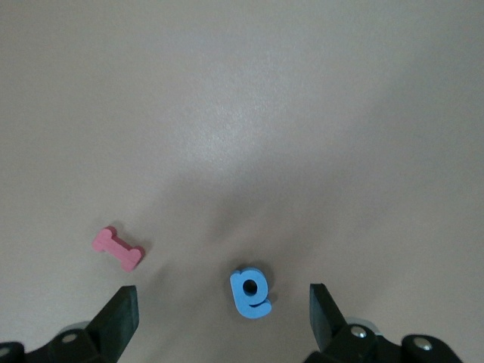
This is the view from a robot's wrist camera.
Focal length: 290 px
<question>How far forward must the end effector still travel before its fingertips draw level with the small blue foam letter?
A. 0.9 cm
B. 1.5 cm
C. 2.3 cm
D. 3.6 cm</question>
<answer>D. 3.6 cm</answer>
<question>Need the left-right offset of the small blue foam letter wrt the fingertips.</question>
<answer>right: 1.5 cm</answer>
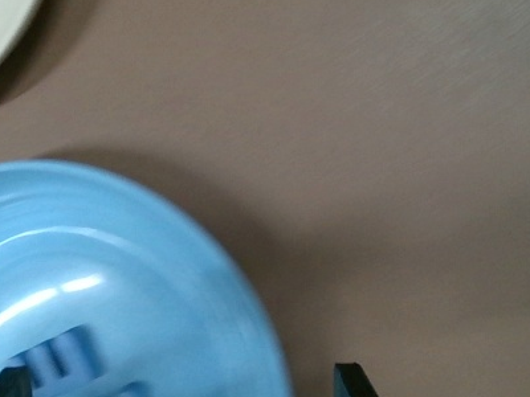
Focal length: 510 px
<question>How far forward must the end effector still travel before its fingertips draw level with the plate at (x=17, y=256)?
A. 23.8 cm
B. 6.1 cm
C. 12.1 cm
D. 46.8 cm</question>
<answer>B. 6.1 cm</answer>
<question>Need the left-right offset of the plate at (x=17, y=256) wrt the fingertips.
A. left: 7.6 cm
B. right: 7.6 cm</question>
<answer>A. left: 7.6 cm</answer>
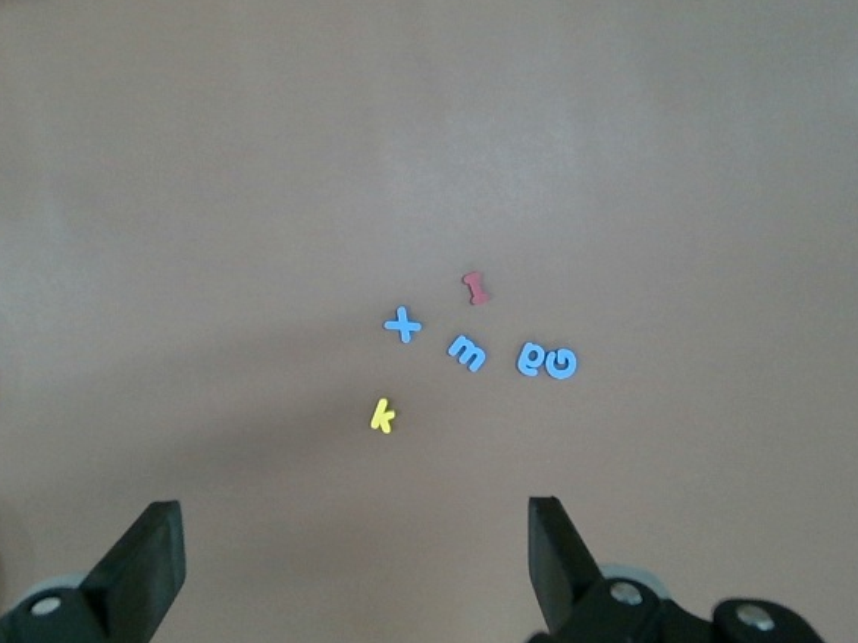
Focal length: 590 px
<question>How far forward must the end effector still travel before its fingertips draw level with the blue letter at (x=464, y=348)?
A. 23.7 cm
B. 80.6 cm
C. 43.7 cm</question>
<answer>C. 43.7 cm</answer>
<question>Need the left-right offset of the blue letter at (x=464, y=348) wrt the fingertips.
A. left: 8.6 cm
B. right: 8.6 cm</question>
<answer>B. right: 8.6 cm</answer>
